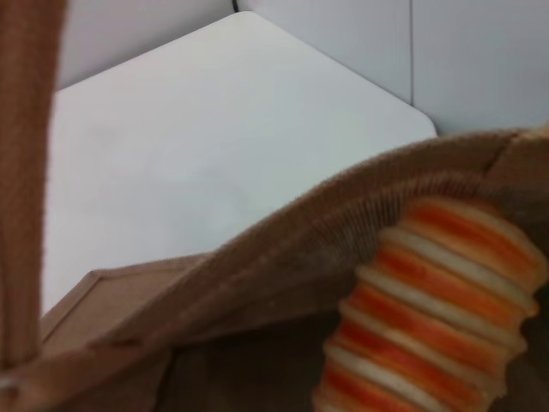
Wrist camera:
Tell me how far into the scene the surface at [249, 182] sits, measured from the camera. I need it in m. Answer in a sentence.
The surface at [249, 182] sits about 0.468 metres away.

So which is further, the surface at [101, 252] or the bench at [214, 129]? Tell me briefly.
Farther: the bench at [214, 129]

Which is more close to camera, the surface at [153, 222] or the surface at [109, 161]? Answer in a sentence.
The surface at [153, 222] is nearer.

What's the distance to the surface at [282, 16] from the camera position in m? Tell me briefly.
0.663 metres, roughly.

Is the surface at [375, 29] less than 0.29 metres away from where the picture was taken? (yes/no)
no

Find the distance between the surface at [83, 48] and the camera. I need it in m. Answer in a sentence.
It's 0.685 metres away.

